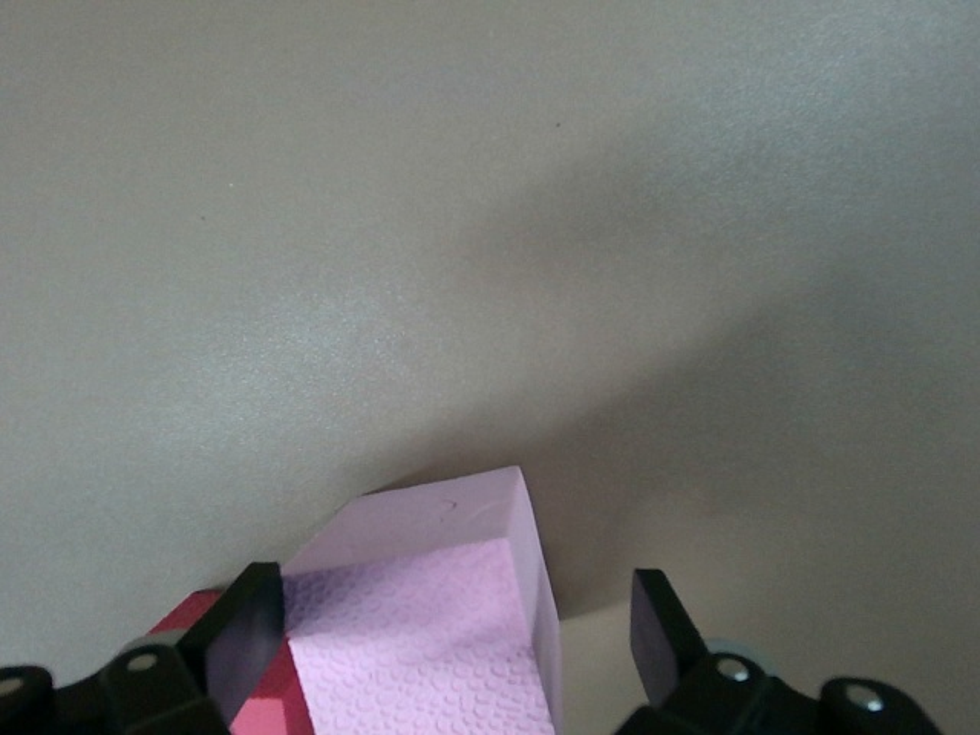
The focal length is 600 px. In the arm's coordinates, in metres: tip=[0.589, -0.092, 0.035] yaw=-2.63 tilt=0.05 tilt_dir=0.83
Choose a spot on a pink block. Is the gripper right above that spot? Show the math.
Pink block: pixel (429, 642)
Spot straight below the gripper: (457, 598)
Offset right in the picture ≈ -0.005 m
Offset up in the picture ≈ -0.001 m
Picture right, in the arm's axes = (cos(yaw), sin(yaw)) = (cos(-2.63), sin(-2.63)) = (-0.872, -0.490)
Picture up, in the arm's axes = (-sin(yaw), cos(yaw)) = (0.490, -0.872)
Move = offset right * picture right + offset up * picture up = -0.005 * (-0.872, -0.490) + (-0.001) * (0.490, -0.872) = (0.004, 0.003) m
New position = tip + move = (0.589, -0.092) + (0.004, 0.003) = (0.593, -0.089) m
Distance to move = sqrt(0.004^2 + 0.003^2) = 0.005 m
Lined up (within 0.02 m)? 0.005 < 0.02, so yes
